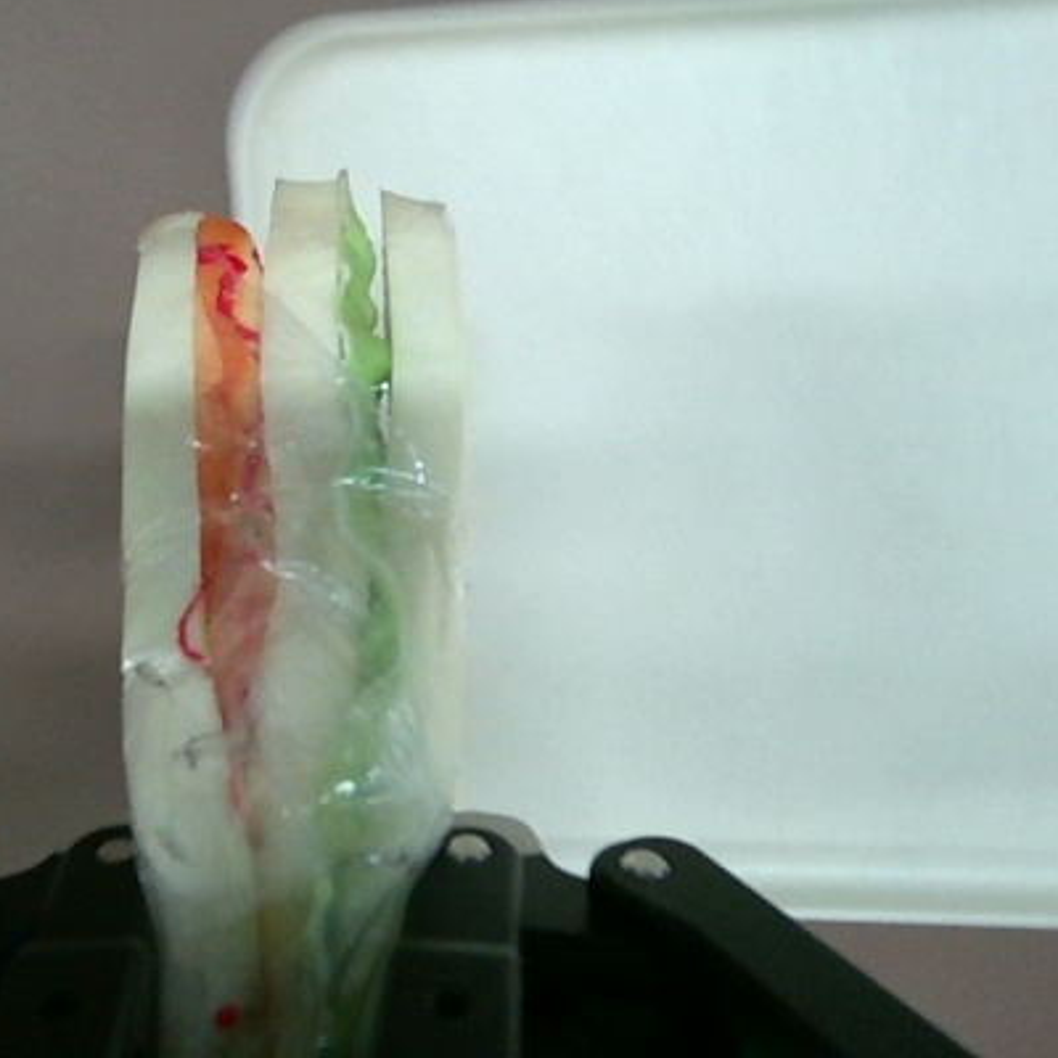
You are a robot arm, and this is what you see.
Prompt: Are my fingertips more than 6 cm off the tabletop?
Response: yes

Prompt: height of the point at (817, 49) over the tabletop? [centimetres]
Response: about 0.0 cm

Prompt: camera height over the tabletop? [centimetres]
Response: about 29.9 cm

